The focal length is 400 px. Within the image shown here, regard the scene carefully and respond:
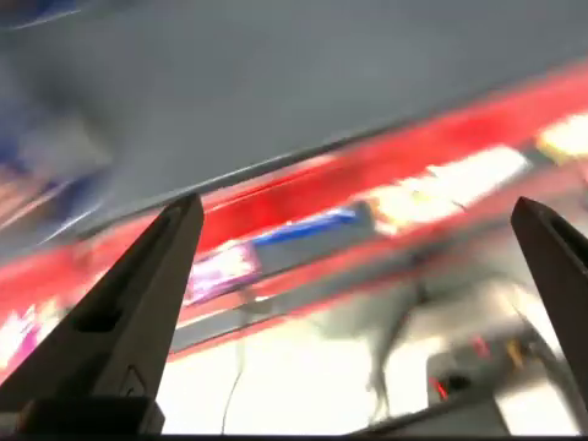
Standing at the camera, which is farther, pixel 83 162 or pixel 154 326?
pixel 83 162

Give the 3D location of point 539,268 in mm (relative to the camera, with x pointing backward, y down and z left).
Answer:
(-109, 14, -71)

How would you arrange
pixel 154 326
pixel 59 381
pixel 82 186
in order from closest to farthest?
pixel 59 381 → pixel 154 326 → pixel 82 186

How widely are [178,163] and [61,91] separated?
0.099 meters

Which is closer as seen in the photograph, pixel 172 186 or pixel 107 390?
pixel 107 390

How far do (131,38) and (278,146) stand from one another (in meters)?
0.130

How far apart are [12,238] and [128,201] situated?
0.230 ft

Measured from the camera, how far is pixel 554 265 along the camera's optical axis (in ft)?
0.331

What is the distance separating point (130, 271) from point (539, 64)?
25.7 centimetres

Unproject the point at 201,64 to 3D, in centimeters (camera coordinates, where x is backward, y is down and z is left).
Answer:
(-26.5, -10.1, 5.9)

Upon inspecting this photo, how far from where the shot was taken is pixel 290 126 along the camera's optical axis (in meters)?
0.244

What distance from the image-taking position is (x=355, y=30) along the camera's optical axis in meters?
0.257

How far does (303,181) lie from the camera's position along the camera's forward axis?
0.789 feet

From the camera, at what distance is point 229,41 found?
0.877 ft

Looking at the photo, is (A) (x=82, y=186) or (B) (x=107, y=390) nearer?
(B) (x=107, y=390)

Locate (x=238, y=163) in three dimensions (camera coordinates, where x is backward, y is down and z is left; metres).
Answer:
(-0.242, -0.034, 0.032)

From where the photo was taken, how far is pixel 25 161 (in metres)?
0.195

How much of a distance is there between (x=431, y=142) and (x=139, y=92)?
0.616 ft

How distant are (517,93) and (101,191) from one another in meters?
0.257

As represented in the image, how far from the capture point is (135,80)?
0.880 feet

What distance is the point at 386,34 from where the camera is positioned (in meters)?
0.254

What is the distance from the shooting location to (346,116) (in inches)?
9.49

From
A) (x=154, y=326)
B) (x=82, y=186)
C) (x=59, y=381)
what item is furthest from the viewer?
(x=82, y=186)
